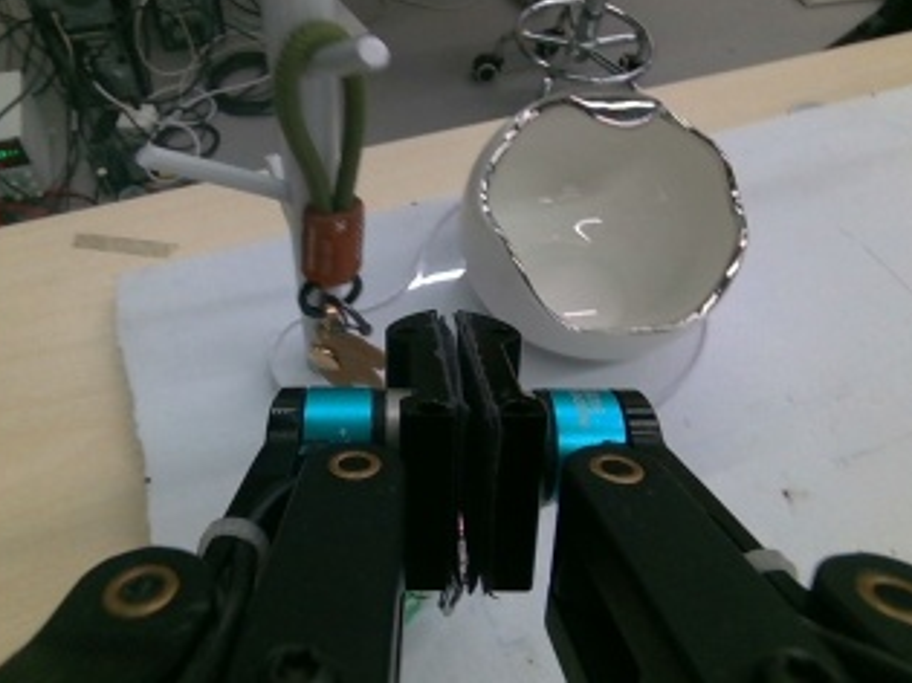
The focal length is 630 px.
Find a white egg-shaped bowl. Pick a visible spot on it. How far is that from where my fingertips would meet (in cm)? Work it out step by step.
Where the fingertips would meet: at (441, 377), depth ~ 11.4 cm
White egg-shaped bowl: at (603, 218), depth ~ 35.5 cm
Ahead = object depth - fingertip depth = 35.5 - 11.4 = 24.1 cm
Right of the fingertips ~ 11.2 cm
Down from the fingertips ~ -7.4 cm
Straight-line distance = sqrt(ahead**2 + right**2 + down**2) = sqrt(24.1**2 + 11.2**2 + (-7.4)**2) = 27.6 cm
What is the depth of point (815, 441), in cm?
33.4
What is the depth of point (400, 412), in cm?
8.3
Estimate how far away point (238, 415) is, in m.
0.326
